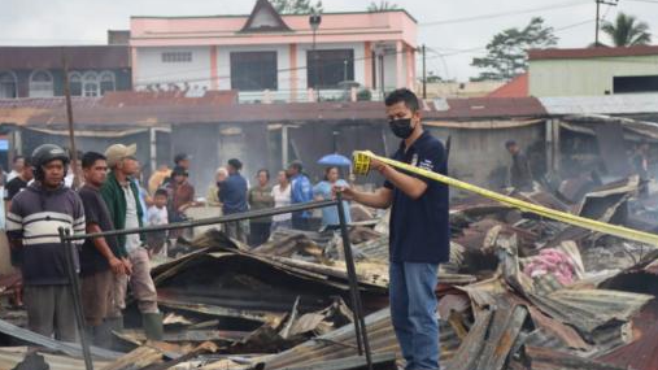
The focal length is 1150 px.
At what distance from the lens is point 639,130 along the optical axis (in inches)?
1059

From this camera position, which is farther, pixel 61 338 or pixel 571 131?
pixel 571 131

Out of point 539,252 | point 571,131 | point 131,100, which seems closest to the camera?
point 539,252

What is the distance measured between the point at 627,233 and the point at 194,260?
4457 mm

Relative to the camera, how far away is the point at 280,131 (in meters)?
27.5

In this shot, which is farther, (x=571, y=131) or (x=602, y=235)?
(x=571, y=131)

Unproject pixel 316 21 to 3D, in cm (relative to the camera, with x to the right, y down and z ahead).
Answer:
(-55, -692, 4860)

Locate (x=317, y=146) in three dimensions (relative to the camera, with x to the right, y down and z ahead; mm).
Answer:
(-281, -936, 27598)

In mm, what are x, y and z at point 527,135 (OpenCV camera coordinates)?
(4747, -1179, 27507)

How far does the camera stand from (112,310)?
8.65 meters

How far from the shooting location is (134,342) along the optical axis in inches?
336

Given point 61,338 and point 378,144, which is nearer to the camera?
point 61,338

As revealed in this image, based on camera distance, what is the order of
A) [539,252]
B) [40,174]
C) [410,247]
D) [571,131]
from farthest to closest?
[571,131]
[539,252]
[40,174]
[410,247]

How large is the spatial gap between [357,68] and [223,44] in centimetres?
643

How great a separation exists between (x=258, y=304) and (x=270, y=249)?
3125mm

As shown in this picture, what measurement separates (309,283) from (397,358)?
2859 mm

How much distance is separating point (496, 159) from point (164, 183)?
37.9ft

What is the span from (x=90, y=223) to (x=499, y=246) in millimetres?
5911

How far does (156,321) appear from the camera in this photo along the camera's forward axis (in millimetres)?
9098

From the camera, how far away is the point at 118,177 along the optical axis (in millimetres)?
8837

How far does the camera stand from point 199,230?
15762mm

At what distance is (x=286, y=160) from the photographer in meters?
27.2

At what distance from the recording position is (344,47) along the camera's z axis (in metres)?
53.8
